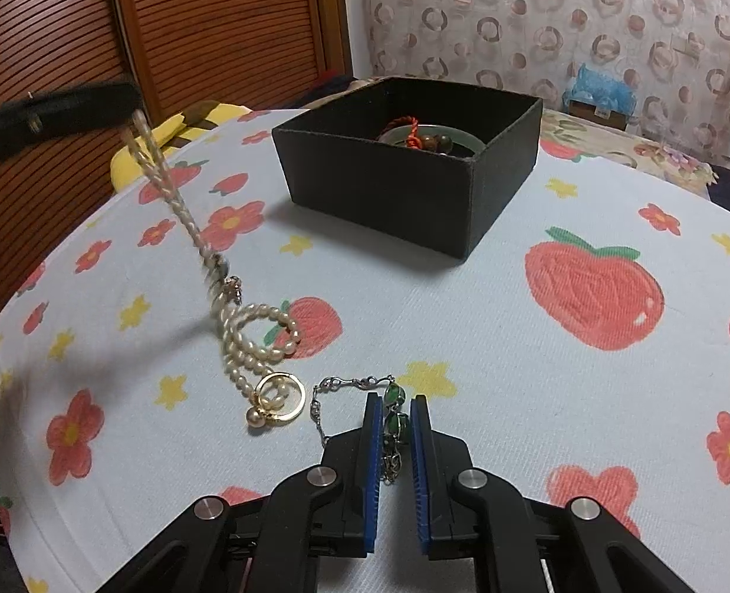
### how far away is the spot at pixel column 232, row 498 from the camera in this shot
Around 11 cm

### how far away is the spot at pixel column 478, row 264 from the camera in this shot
Around 18 cm

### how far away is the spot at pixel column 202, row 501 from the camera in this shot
Around 7 cm

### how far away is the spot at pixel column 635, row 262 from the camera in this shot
Around 16 cm

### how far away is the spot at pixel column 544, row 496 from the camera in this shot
Around 10 cm

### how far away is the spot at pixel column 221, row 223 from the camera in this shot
Around 24 cm

